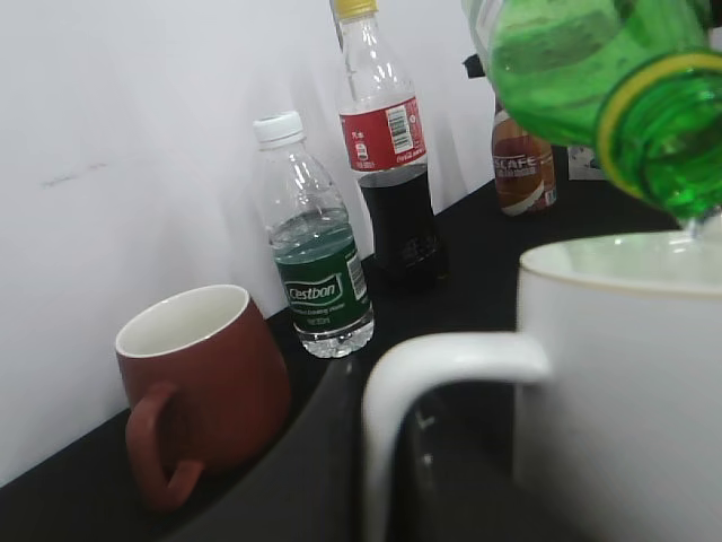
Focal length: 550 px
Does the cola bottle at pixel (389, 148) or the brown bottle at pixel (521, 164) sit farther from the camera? The brown bottle is more distant.
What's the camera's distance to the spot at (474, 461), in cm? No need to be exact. Looks like 8 centimeters.
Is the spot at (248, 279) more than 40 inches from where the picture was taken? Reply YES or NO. NO
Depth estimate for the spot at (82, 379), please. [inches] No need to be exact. 14 inches, roughly.
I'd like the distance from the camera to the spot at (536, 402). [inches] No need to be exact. The spot at (536, 402) sits about 3 inches away.
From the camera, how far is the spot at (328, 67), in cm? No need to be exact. 47 centimeters.
